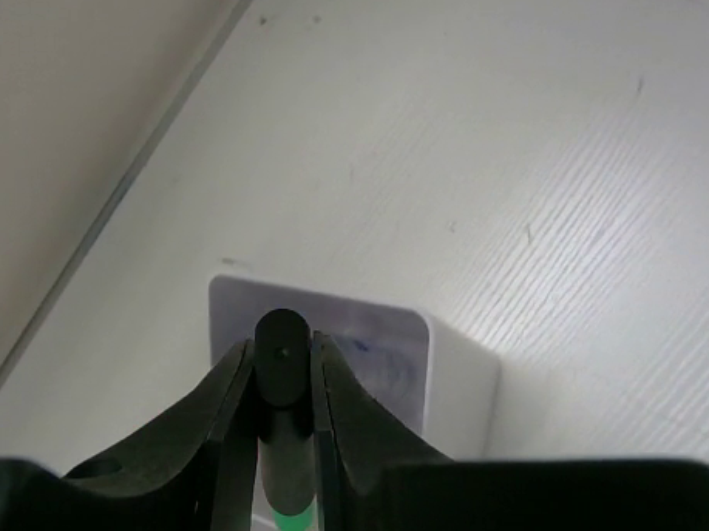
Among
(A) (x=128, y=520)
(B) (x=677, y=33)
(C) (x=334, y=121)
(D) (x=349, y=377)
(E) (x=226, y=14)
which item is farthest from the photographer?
(E) (x=226, y=14)

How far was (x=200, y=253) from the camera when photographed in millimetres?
415

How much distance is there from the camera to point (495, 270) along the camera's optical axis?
0.33 meters

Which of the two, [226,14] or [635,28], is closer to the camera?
[635,28]

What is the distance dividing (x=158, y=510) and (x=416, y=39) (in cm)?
37.4

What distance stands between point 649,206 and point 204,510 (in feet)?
0.98

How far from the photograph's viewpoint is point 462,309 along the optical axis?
13.23 inches

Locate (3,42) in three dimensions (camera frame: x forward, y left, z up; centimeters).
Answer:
(35.7, 21.5, 13.7)

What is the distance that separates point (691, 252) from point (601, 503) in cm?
30.4

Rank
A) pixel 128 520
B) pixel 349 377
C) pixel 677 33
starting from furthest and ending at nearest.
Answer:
pixel 677 33, pixel 349 377, pixel 128 520

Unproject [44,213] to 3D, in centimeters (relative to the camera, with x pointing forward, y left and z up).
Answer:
(44.6, 23.5, 3.9)

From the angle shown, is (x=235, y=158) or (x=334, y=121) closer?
(x=334, y=121)

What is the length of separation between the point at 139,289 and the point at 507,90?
0.28m

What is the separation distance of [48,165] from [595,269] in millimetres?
368

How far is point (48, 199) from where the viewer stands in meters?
0.44

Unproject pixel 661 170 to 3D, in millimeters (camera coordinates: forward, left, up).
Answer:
(312, -151, 47)

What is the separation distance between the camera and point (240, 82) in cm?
43.4

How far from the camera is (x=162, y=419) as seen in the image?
9.2 cm

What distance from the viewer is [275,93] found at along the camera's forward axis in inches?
16.48

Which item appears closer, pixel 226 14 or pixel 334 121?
pixel 334 121

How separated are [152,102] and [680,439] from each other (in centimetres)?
40.9

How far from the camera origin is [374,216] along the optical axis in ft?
1.21

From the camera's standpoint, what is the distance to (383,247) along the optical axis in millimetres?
362
